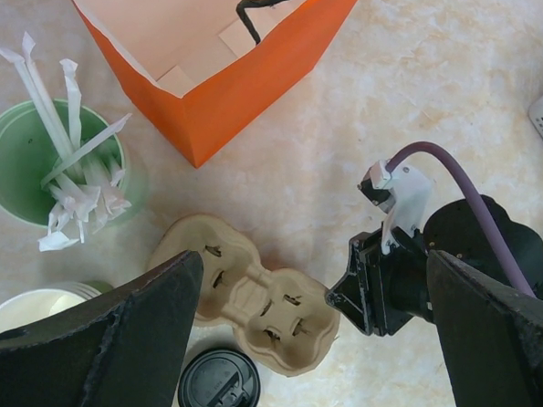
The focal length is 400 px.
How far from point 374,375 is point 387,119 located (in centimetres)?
36.0

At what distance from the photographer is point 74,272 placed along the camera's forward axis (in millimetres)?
476

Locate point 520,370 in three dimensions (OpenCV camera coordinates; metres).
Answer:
(0.052, 0.035, 0.076)

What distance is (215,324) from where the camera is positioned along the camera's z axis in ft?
1.372

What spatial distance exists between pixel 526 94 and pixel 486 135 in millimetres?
106

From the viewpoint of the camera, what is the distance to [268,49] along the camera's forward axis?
0.936 ft

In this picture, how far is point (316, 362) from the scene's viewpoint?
0.430 metres

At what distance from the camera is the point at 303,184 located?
0.526 metres

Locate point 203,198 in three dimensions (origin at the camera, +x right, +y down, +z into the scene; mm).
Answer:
(-84, -6, 504)

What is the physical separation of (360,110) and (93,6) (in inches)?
13.87

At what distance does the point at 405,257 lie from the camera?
0.336m

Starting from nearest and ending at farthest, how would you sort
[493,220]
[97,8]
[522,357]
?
[522,357] < [493,220] < [97,8]

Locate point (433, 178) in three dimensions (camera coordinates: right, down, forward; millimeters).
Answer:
(239, -37, 558)

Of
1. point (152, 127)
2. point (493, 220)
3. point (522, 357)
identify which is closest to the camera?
point (522, 357)

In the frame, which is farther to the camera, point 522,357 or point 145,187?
point 145,187

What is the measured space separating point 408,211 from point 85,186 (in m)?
0.258

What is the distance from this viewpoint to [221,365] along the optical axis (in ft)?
1.553

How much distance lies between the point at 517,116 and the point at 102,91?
0.600 metres

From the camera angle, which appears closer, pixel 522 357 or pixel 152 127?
pixel 522 357

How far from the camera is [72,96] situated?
32.0 centimetres

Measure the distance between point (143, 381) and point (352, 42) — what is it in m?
0.543

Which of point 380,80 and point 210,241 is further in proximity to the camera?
point 380,80

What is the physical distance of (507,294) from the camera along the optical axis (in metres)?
0.092
